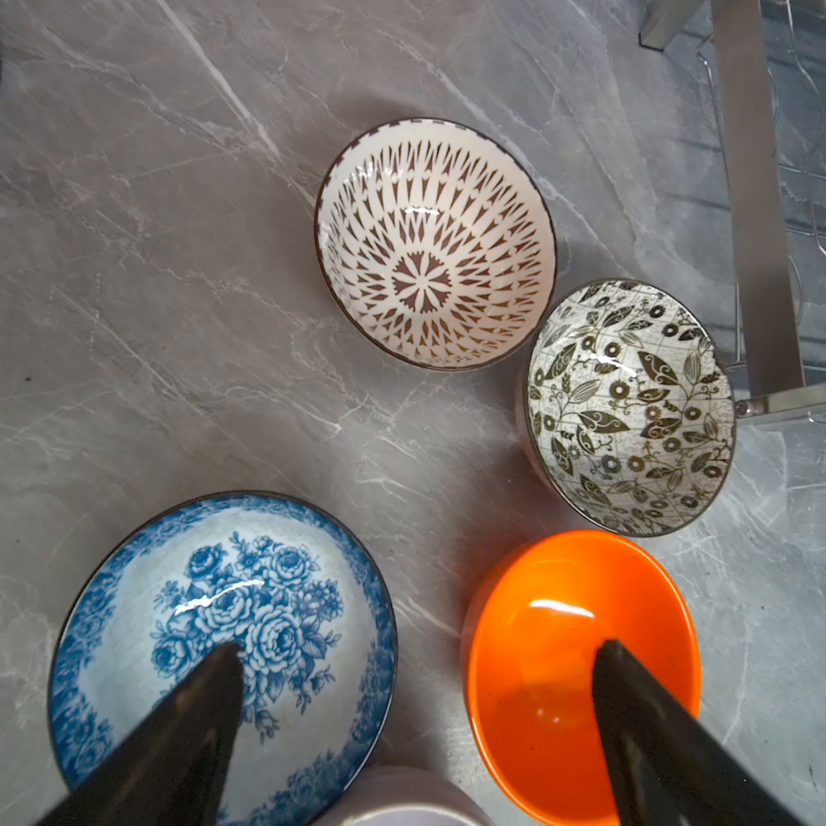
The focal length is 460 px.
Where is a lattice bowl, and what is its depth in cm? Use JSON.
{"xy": [433, 219], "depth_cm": 25.2}
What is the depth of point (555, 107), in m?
0.307
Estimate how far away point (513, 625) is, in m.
0.227
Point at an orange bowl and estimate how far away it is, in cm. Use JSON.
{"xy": [580, 589], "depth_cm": 22.7}
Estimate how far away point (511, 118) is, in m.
0.297
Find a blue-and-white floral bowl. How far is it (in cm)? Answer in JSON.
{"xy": [245, 566], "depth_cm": 21.2}
